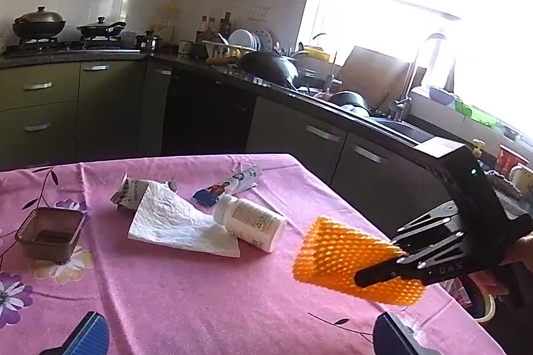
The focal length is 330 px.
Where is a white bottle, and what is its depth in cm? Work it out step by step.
Position in the image: (259, 226)
Edges: (216, 205), (279, 236)
Size in the image = √((279 - 216)² + (236 - 205)²) = 70 px
Actual size ≈ 8.6 cm
Depth = focal length × actual size / size in the image = 330 × 8.6 / 70 = 40.5 cm
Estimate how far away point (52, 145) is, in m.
1.501
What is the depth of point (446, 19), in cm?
103.3
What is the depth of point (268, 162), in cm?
60.0
